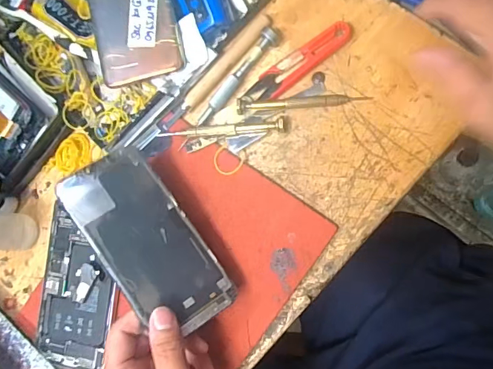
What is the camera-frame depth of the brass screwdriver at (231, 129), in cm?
36.6
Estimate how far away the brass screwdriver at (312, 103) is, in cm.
35.4
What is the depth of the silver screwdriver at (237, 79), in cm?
36.3
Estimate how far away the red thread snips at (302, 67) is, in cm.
35.7
